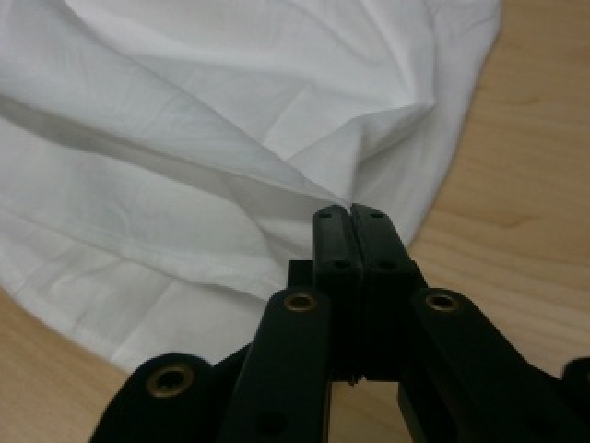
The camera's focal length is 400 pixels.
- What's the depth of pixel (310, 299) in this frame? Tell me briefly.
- From where the picture was taken, pixel (310, 299) is about 7.3 cm away.
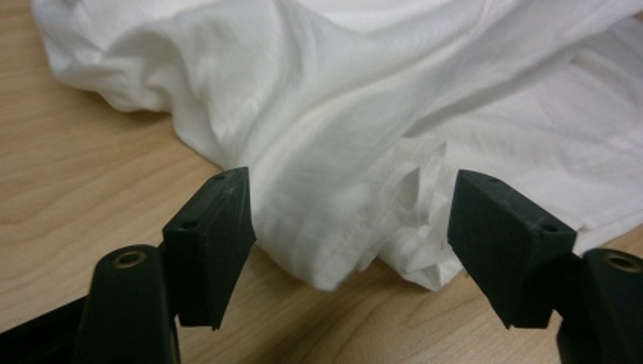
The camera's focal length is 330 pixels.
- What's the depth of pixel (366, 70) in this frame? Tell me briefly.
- From where the picture was taken, pixel (366, 70) is about 17.0 cm away.
